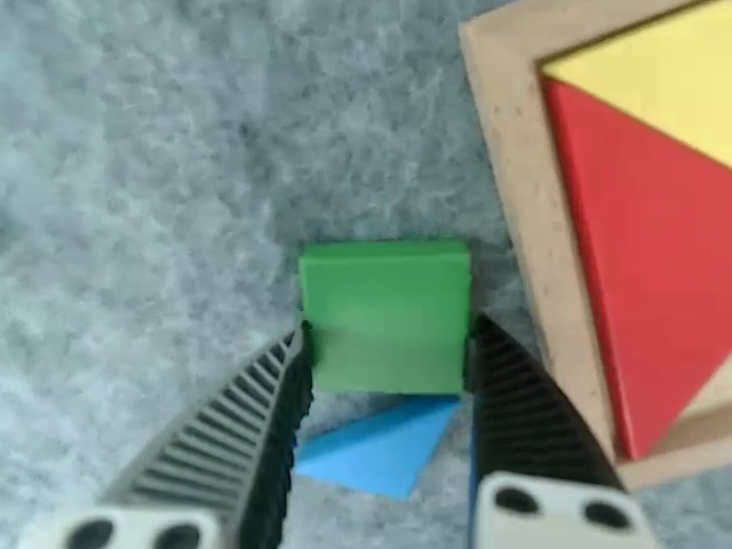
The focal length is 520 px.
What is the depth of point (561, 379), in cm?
11.5
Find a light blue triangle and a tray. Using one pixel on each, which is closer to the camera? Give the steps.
Light blue triangle: pixel (378, 450), depth ≈ 12.1 cm
Tray: pixel (515, 206), depth ≈ 9.8 cm
Comparison: 9.8 < 12.1
Closer: tray
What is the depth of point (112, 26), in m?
0.090
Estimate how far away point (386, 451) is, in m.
0.121
